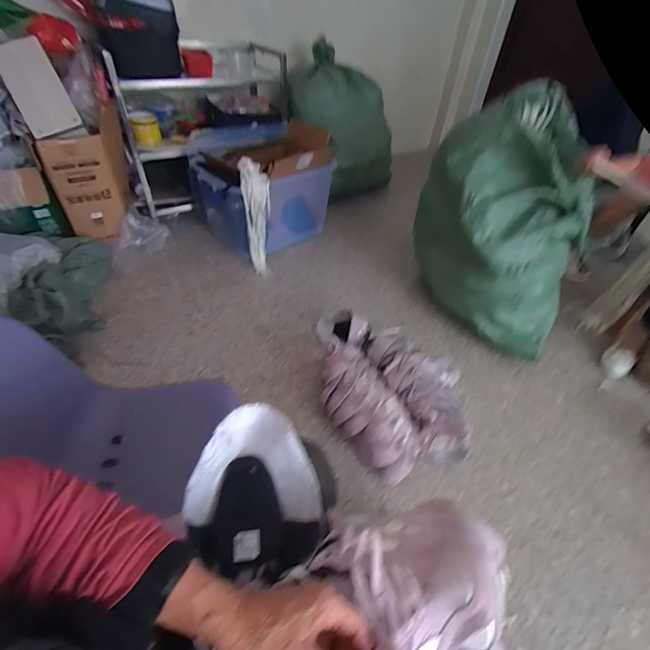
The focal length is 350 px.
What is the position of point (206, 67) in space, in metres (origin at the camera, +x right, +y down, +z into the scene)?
(-0.543, -1.178, 1.593)

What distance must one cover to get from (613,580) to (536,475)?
9.89 inches

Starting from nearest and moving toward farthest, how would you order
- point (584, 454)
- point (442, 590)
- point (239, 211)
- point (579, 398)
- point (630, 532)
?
point (442, 590) → point (630, 532) → point (584, 454) → point (579, 398) → point (239, 211)

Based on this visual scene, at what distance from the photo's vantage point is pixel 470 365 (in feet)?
4.07

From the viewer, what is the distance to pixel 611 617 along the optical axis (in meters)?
0.74

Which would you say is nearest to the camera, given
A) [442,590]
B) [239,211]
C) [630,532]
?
[442,590]

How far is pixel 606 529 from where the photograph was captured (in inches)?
34.48

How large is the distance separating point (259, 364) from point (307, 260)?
62.0 cm

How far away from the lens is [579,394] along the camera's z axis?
1.20 metres

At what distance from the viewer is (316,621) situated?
11.66 inches

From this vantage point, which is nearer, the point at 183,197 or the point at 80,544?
the point at 80,544

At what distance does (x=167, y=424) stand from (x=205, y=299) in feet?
2.47

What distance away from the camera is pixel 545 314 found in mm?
1203

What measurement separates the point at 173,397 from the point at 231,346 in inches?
20.24

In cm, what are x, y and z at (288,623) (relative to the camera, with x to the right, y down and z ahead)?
(-3.0, 24.7, 28.8)

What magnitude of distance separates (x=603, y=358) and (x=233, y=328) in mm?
1365

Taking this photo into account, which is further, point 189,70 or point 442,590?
point 189,70

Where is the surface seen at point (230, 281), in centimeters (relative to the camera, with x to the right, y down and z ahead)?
(-42.6, -19.7, 156.1)

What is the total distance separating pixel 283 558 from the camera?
41.8 cm

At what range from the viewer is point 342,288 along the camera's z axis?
1.50 meters

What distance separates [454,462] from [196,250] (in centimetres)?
135.1

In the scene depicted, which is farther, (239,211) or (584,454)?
(239,211)

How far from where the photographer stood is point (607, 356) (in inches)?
49.99
